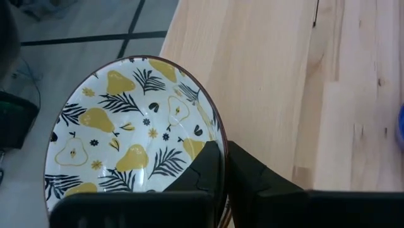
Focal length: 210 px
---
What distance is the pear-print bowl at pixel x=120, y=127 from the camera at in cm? 15.0
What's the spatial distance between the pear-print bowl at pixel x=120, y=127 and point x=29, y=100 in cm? 310.8
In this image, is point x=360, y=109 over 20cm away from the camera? yes
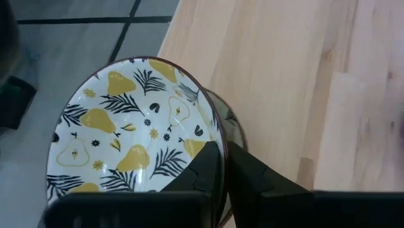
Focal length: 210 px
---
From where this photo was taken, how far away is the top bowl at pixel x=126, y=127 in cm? 15.1
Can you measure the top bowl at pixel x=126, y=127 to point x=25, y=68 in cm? 325.8
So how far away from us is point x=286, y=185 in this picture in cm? 6.2
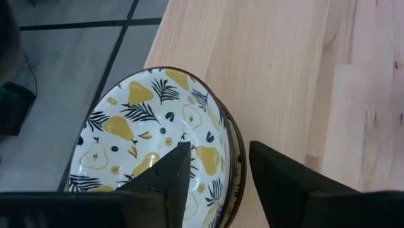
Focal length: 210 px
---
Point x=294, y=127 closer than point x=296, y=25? yes
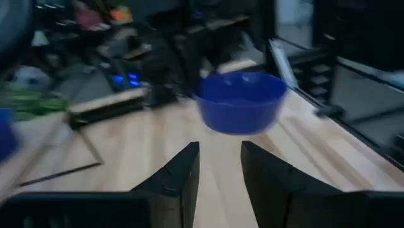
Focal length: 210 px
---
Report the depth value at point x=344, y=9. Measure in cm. 60.2
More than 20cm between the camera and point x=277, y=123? yes
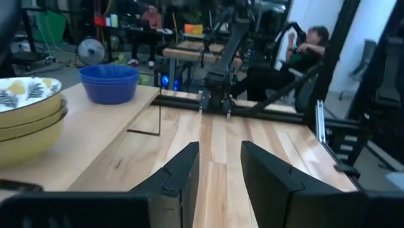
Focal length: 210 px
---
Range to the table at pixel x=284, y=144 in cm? 64.7
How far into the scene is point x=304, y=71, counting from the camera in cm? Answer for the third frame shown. 18.4
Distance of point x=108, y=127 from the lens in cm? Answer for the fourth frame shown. 61.5
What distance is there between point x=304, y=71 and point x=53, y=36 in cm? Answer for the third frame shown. 321.8
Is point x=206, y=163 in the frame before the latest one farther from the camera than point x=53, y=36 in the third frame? no
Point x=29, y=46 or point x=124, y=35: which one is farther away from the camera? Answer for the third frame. point x=29, y=46
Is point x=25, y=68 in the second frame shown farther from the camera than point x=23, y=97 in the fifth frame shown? yes
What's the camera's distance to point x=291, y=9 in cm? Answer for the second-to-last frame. 357.9
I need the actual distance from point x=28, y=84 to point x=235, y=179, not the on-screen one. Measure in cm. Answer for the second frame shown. 304.9
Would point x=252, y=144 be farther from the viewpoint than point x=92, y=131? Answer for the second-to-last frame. no
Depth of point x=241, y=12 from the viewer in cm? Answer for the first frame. 27.2
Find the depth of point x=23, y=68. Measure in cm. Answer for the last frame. 338.4
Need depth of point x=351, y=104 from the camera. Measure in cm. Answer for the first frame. 31.5
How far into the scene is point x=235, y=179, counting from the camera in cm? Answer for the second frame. 8.3
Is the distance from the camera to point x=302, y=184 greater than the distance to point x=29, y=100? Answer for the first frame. no
